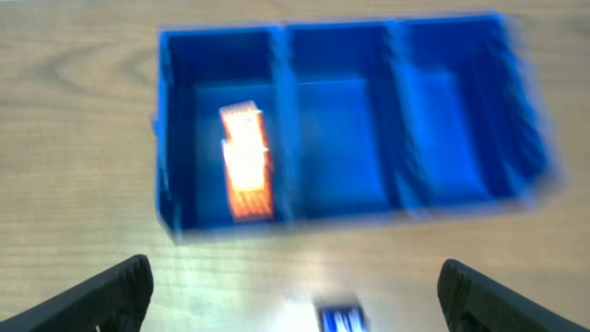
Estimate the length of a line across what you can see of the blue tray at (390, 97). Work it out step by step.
Actual size ≈ 28.8 cm
Edges: (156, 132), (534, 113)
Size in the image = √((534 - 156)² + (132 - 113)²) = 378 px
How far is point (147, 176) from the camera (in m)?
0.287
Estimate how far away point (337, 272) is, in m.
0.269
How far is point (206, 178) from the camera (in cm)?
28.1
